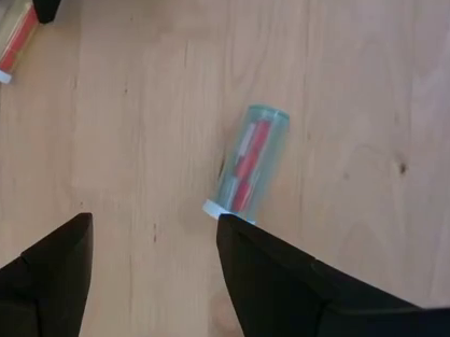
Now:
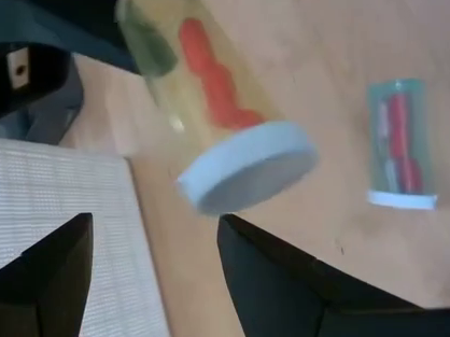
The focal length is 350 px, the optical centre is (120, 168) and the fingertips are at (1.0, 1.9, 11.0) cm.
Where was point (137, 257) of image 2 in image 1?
out of view
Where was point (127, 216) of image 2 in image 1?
out of view
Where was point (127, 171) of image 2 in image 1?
out of view
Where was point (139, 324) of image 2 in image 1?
out of view
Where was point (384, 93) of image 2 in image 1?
[258, 116]
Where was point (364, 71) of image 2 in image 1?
[249, 85]
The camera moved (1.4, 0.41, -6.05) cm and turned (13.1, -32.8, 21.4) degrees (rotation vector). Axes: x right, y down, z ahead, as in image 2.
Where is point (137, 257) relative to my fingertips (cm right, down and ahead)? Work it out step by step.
Match in image 1: out of view, so can't triangulate
Depth ≈ 32.2 cm
Right of the camera = (x - centre x) · depth / focal length = (137 - 120) · 32.2 / 350 = 1.6 cm
Down from the camera = (y - centre y) · depth / focal length = (257 - 168) · 32.2 / 350 = 8.2 cm
Offset = (right, down, depth) - fingertips = (1.6, 8.2, 32.2) - (1.0, 1.9, 11.0) = (0.6, 6.3, 21.2) cm
Between the fingers? no
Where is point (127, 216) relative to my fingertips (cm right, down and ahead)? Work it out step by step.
Match in image 1: out of view, so can't triangulate
Depth ≈ 33.2 cm
Right of the camera = (x - centre x) · depth / focal length = (127 - 120) · 33.2 / 350 = 0.7 cm
Down from the camera = (y - centre y) · depth / focal length = (216 - 168) · 33.2 / 350 = 4.6 cm
Offset = (right, down, depth) - fingertips = (0.7, 4.6, 33.2) - (1.0, 1.9, 11.0) = (-0.3, 2.7, 22.2) cm
Between the fingers? no
